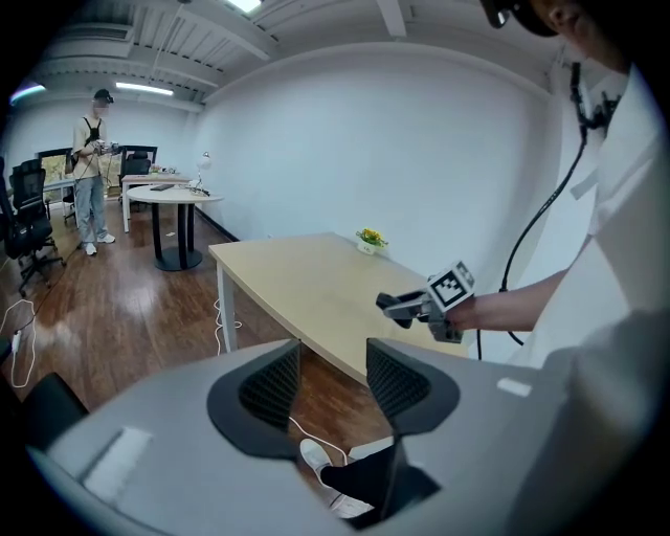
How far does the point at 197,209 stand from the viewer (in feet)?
9.115

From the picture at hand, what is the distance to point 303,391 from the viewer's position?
2.739 feet

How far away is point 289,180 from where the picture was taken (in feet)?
4.784

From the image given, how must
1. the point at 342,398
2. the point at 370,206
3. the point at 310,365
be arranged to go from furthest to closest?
the point at 370,206
the point at 310,365
the point at 342,398

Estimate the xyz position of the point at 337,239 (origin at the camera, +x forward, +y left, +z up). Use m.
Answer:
(1.214, -0.014, 0.214)

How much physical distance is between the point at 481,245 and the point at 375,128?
115.4 cm

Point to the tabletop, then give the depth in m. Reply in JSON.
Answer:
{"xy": [304, 283], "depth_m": 0.533}

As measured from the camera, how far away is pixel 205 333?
89.8 cm

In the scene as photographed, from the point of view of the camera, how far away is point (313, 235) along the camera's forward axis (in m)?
1.096

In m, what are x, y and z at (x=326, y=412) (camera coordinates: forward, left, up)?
(0.748, 0.058, -0.883)

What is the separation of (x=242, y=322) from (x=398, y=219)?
1455 millimetres

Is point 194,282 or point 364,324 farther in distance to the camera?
point 194,282

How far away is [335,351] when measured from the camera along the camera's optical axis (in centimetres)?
33.0

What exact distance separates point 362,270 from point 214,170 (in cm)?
324.6

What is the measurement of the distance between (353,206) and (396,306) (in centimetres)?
105.8

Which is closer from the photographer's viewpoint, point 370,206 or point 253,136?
point 370,206

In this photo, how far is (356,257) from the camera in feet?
3.207

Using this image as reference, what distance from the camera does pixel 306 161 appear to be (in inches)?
51.91

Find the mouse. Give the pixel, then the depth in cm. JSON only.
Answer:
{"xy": [396, 308], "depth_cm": 33.3}
